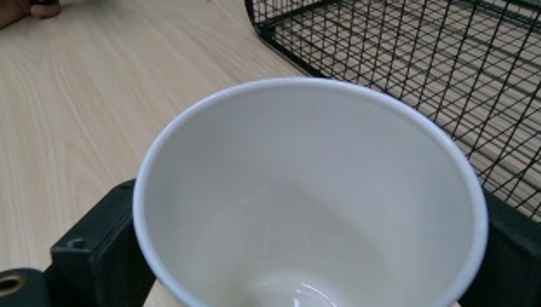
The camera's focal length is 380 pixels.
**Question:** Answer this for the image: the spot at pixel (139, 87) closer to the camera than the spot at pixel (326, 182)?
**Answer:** No

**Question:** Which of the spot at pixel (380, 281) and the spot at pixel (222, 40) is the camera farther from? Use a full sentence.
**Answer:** Measured from the camera, the farther of the spot at pixel (380, 281) and the spot at pixel (222, 40) is the spot at pixel (222, 40).

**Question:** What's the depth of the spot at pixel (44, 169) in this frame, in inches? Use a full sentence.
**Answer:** Relative to the camera, the spot at pixel (44, 169) sits at a depth of 9.8 inches.

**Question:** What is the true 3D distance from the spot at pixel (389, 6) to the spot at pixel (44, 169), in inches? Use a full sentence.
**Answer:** Measured point to point, the spot at pixel (389, 6) and the spot at pixel (44, 169) are 13.8 inches apart.

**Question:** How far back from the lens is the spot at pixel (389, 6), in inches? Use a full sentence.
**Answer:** Relative to the camera, the spot at pixel (389, 6) sits at a depth of 15.5 inches.

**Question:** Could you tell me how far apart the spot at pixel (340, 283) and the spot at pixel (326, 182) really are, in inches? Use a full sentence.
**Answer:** The distance from the spot at pixel (340, 283) to the spot at pixel (326, 182) is 1.7 inches.

